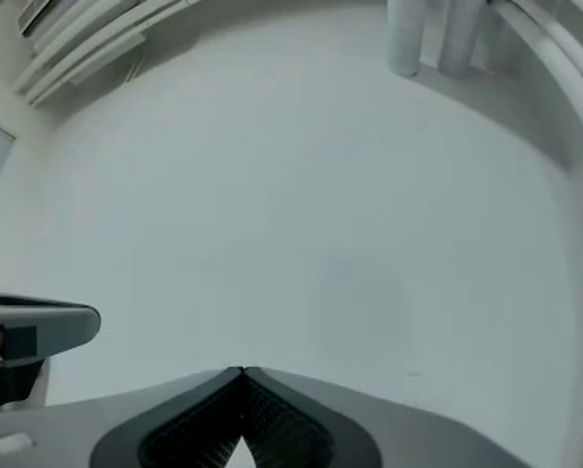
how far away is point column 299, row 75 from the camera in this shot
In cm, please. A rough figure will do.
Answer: About 88 cm.
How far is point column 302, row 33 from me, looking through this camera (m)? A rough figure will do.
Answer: About 0.99 m.
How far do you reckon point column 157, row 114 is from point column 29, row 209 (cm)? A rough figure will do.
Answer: About 126 cm.
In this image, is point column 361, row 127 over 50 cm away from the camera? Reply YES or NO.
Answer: YES.
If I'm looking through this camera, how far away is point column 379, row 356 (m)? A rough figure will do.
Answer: About 0.51 m.
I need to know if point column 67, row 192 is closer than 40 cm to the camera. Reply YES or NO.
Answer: NO.
